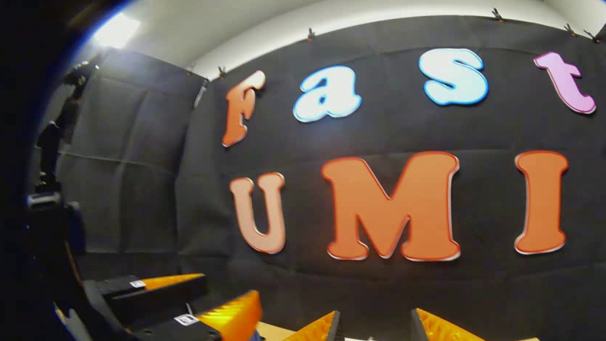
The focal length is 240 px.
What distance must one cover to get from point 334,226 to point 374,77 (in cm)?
52.7

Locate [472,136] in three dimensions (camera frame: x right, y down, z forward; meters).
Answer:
(0.391, -0.112, 0.451)

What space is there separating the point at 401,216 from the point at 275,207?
1.342 feet

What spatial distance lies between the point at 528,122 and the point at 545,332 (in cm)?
72.8

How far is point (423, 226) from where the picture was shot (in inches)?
19.01

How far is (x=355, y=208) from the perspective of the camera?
0.59 meters

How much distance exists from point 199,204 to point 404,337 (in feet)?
3.25

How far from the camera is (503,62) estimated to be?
0.42 meters

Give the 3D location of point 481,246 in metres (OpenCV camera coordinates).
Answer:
(0.411, 0.193, 0.402)

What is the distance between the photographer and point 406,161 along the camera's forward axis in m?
0.53

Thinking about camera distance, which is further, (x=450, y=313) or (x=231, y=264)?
(x=231, y=264)

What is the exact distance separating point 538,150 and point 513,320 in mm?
549

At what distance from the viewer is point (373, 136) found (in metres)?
0.60

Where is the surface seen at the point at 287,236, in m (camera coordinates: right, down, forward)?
(-0.057, 0.237, 0.727)

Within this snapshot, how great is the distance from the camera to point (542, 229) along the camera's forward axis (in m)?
0.31

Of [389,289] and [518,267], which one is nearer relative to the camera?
[518,267]

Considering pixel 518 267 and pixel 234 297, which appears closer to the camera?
pixel 518 267

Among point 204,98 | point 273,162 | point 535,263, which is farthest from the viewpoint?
point 204,98

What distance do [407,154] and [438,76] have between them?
286 mm

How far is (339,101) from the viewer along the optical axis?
2.319 ft

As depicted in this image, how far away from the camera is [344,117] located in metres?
0.68

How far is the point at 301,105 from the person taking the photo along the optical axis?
79.8 centimetres

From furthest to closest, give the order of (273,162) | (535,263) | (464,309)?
1. (273,162)
2. (464,309)
3. (535,263)
